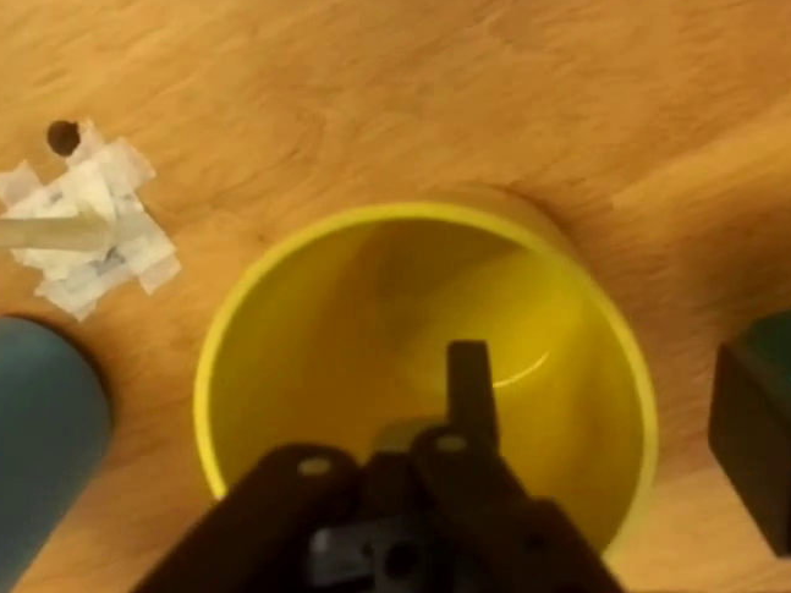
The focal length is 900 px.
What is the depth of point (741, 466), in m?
0.154
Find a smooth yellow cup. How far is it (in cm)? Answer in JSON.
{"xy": [410, 275], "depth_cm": 22.7}
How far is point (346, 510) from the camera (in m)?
0.115
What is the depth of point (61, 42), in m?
0.224
